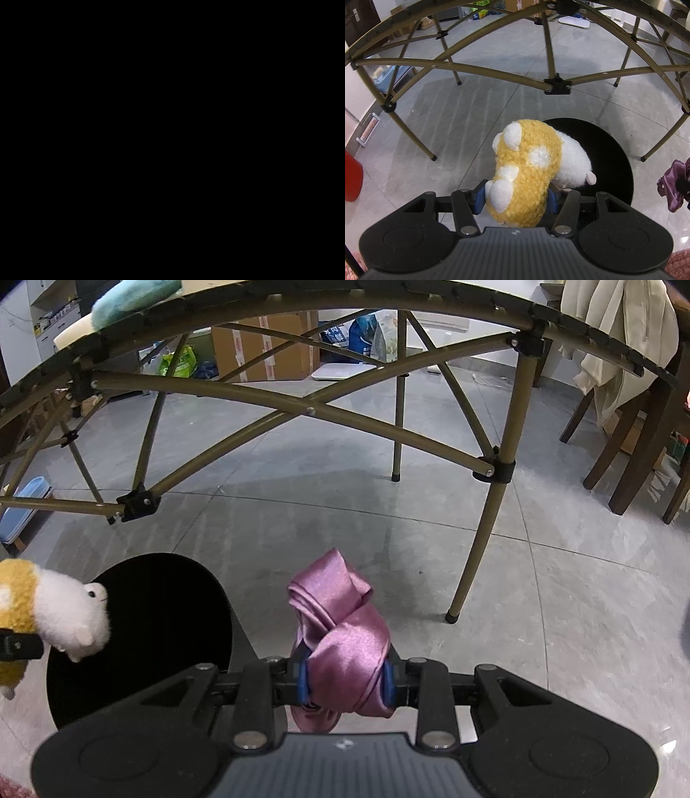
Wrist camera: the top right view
what depth is the round black bin at 610,155 at
Answer in inches. Approximately 10.5 in.
Camera-to-spot at pixel 410,216 range in inches? Maybe 2.4 in.
In this picture, how far from the camera is the spot at pixel 595,48 in inches? Its depth is about 36.1 in.
